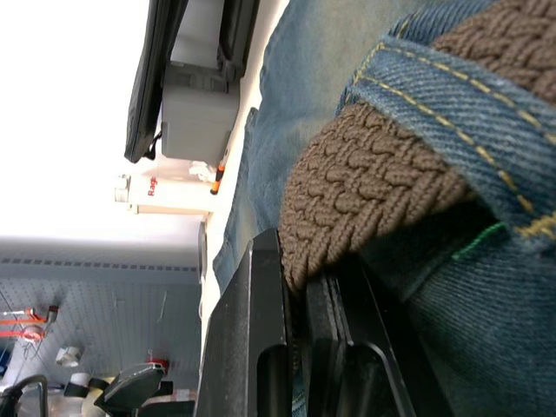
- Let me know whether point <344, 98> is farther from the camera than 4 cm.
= Yes
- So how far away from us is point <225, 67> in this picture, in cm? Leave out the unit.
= 50.1
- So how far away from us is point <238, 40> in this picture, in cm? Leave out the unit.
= 46.8
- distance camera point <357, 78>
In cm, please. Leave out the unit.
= 7.4
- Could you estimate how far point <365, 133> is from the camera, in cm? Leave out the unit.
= 6.4
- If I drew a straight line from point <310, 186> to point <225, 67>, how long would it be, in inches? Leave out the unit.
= 19.0
